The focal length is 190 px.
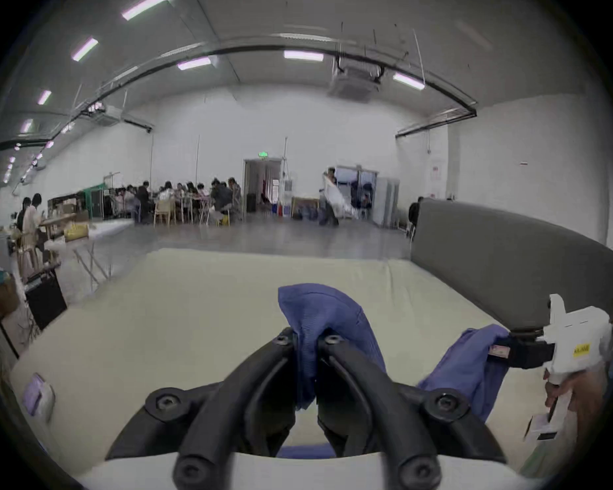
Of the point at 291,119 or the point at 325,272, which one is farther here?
the point at 291,119

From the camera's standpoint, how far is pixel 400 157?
670.4cm

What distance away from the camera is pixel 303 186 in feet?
22.156

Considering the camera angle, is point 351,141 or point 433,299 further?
point 351,141

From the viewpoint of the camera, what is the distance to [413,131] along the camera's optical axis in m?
5.265

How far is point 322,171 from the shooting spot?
667.5cm

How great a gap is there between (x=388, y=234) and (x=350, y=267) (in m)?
4.869

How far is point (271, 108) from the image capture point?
227.23 inches

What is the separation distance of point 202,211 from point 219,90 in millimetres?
5309

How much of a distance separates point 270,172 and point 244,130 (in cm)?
197.0

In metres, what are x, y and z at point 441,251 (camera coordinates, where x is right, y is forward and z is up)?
(0.881, 1.023, -0.041)

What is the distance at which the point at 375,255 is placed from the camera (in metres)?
3.452

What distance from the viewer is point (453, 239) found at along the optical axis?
0.914 meters

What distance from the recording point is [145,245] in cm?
266.2

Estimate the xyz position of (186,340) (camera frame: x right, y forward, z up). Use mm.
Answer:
(-371, 455, -296)

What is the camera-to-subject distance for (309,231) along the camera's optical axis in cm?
493.6

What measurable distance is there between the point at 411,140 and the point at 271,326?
29.227 feet

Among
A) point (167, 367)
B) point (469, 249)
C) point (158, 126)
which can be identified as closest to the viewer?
point (167, 367)

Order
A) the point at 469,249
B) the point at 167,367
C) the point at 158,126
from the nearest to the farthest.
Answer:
the point at 167,367, the point at 469,249, the point at 158,126

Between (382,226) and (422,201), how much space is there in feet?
18.482

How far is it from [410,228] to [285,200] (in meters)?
4.352

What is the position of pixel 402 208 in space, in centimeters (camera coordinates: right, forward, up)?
(406.7, 723.2, 154.9)

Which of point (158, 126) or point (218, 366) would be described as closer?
point (218, 366)
